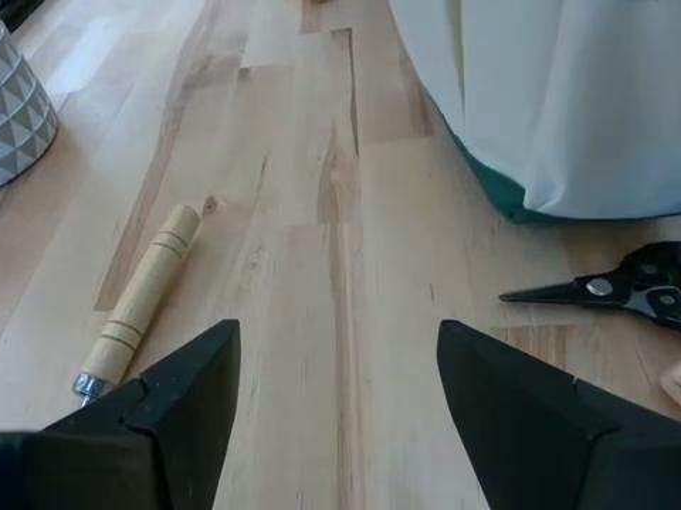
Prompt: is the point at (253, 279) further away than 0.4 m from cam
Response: no

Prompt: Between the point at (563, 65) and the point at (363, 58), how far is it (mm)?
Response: 223 mm

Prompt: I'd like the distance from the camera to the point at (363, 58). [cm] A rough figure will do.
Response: 34 cm

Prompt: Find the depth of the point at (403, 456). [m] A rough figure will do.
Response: 0.16 m

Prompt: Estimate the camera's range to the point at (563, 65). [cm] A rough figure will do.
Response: 14 cm

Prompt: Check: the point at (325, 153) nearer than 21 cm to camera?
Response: no

